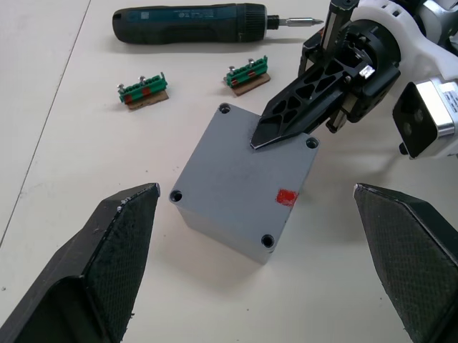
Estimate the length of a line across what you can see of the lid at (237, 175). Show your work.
Real span ≈ 7.2 cm
Edge pixels: (192, 153), (294, 204)
Span in the image = sqrt((294 - 192)^2 + (204 - 153)^2) = 114 px
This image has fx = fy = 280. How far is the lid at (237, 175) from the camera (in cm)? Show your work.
Distance = focal length * real span / span in the image = 280 * 7.2 / 114 = 17.7 cm
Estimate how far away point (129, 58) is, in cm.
32.0
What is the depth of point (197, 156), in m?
0.184
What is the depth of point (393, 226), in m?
0.077
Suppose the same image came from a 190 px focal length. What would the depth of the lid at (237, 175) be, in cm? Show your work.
Distance = focal length * real span / span in the image = 190 * 7.2 / 114 = 12.0 cm
